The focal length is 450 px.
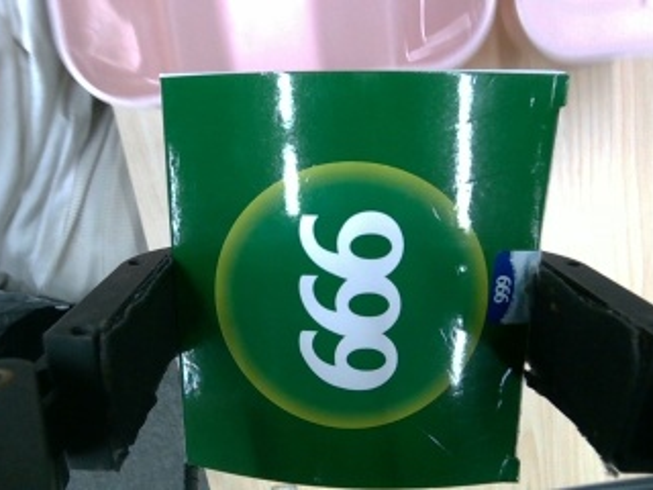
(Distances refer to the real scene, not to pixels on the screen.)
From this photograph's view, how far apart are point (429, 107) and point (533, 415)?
0.339 meters

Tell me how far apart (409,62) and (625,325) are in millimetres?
251

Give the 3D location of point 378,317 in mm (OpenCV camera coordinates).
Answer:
(10, 14, 85)

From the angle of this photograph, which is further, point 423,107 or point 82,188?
point 82,188

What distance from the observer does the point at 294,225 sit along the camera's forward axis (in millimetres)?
82

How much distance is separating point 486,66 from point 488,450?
259 mm

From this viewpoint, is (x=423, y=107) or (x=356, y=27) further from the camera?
(x=356, y=27)

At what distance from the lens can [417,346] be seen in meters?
0.086

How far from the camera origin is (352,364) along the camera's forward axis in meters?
0.087

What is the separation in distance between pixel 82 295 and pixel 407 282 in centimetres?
38.1

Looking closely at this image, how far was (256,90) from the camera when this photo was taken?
0.077 meters

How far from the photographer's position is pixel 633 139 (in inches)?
11.87

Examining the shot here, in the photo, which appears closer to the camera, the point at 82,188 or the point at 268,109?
the point at 268,109

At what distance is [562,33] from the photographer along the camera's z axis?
0.934ft

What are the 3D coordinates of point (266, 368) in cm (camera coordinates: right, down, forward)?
(-1.2, 2.5, 8.8)

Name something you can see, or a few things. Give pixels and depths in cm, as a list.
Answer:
- glossy green box [356,276]: 8.3 cm

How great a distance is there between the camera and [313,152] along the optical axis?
0.079 metres

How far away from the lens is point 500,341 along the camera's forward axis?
8.7cm
